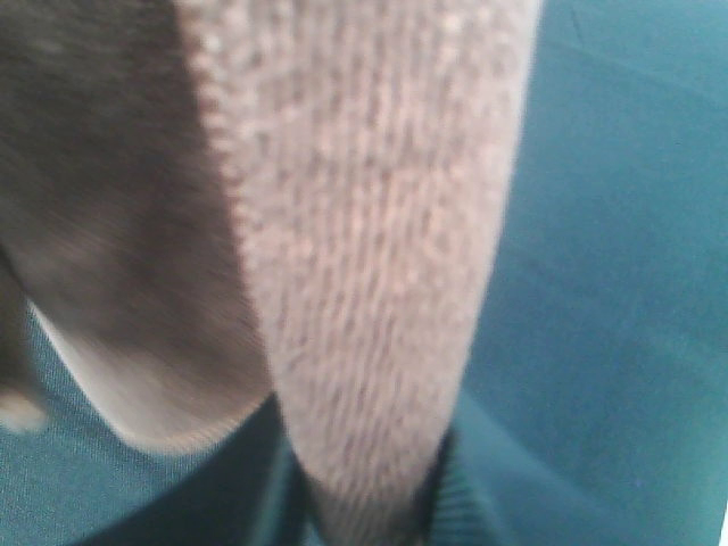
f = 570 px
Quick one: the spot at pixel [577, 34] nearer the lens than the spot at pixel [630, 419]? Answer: No.
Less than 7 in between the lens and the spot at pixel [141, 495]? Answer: No.
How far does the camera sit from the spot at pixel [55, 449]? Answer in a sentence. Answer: I'd estimate 13.9 in.
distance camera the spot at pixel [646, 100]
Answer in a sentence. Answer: The camera is 22.3 in from the spot at pixel [646, 100].
